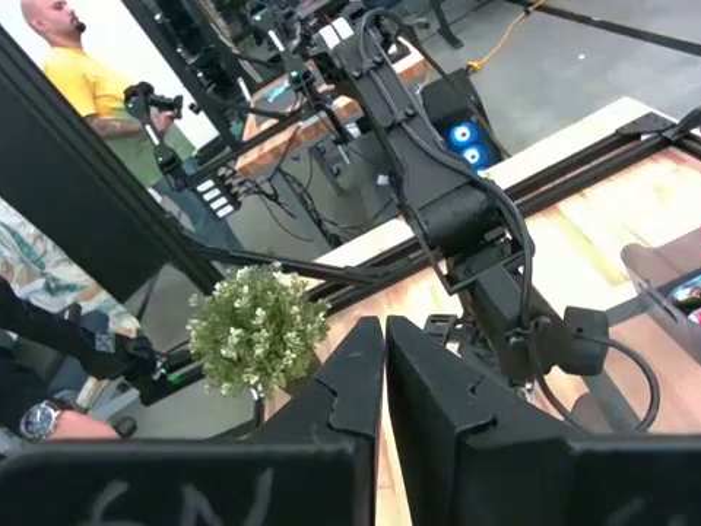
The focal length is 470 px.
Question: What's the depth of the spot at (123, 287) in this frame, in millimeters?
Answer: about 3383 mm

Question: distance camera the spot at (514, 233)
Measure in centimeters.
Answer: about 38.4 cm

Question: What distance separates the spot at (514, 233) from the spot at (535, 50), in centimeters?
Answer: about 333.4 cm

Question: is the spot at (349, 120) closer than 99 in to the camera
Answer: yes

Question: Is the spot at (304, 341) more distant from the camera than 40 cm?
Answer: yes

